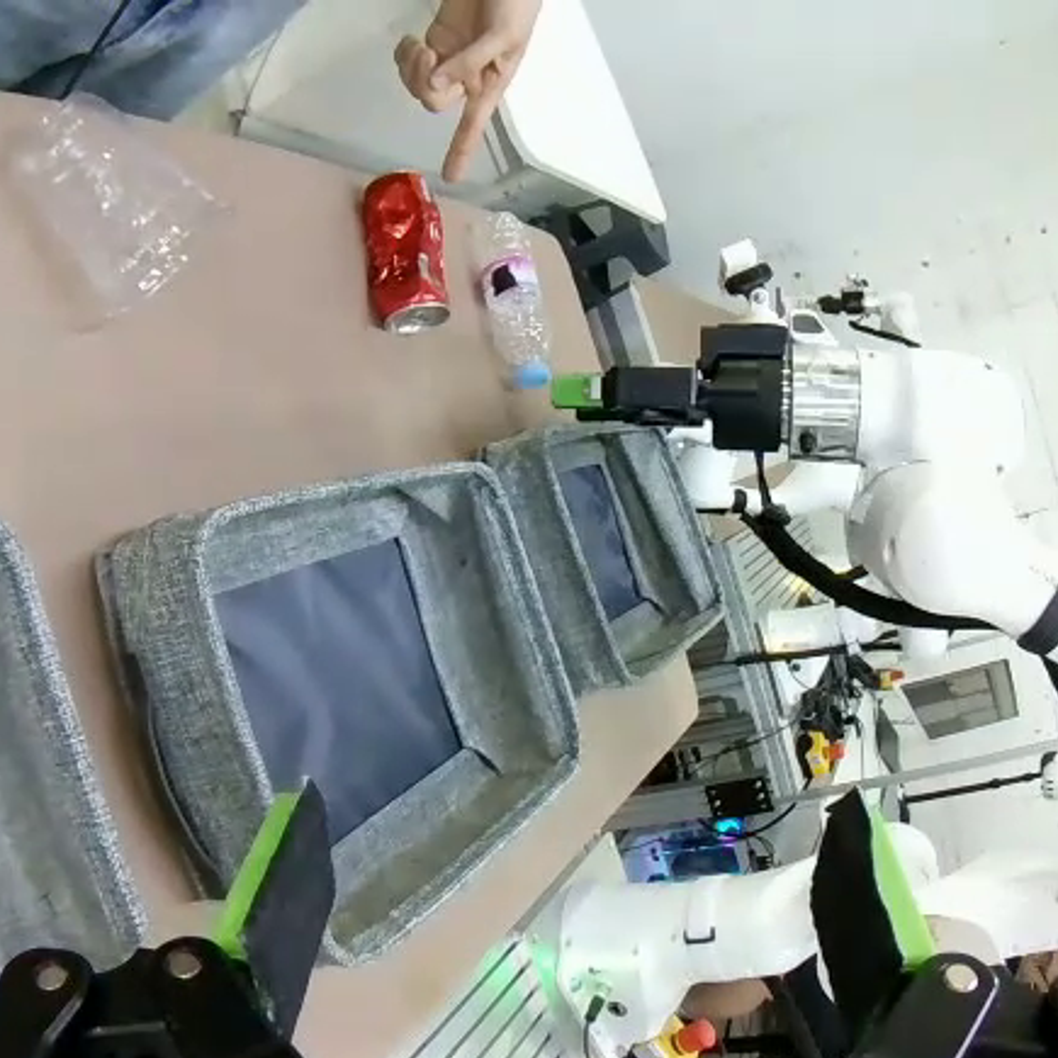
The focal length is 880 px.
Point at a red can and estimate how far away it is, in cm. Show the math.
Position in the image: (402, 217)
Opposite edges: (368, 256), (441, 249)
Size in pixels = √((441 − 368)² + (256 − 249)²) = 73 px
Actual size ≈ 5.6 cm
Depth = focal length × actual size / size in pixels = 880 × 5.6 / 73 = 67.5 cm
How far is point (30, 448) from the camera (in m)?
0.37
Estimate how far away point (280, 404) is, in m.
0.54
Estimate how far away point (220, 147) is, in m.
0.52
